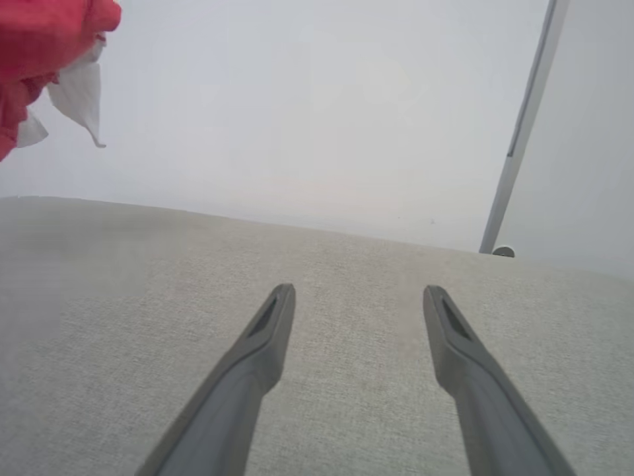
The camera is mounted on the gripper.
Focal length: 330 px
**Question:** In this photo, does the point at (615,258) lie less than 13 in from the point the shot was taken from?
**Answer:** Nope.

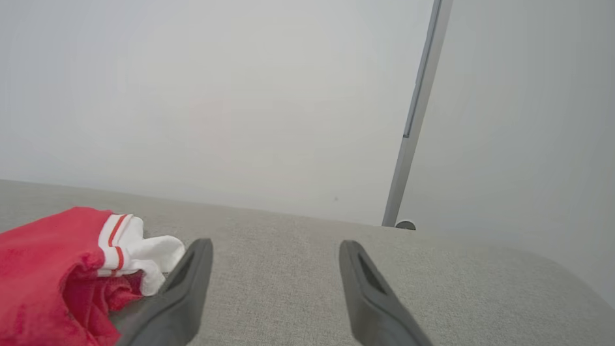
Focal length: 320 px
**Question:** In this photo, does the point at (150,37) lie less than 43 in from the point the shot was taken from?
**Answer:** Yep.

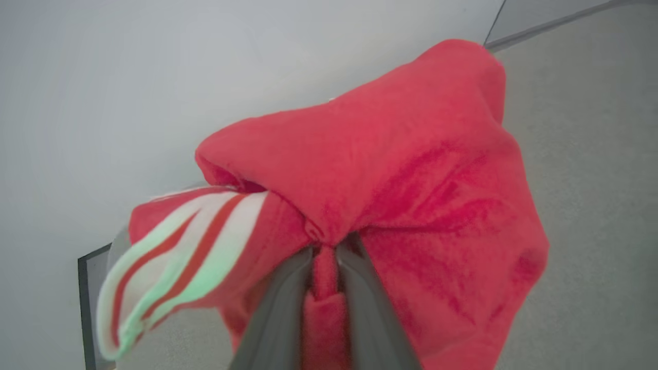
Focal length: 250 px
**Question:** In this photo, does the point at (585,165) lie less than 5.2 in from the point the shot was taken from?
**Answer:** Nope.

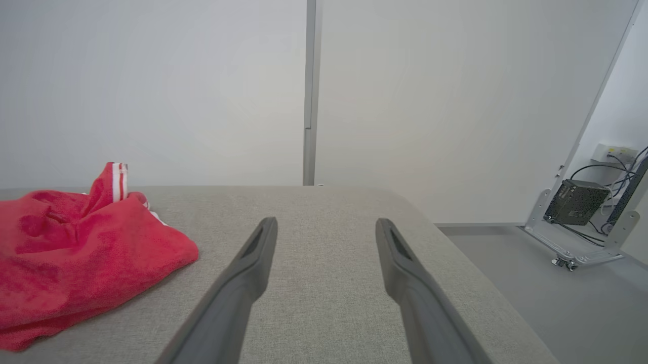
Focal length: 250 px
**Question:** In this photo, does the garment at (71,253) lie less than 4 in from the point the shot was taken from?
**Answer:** Nope.

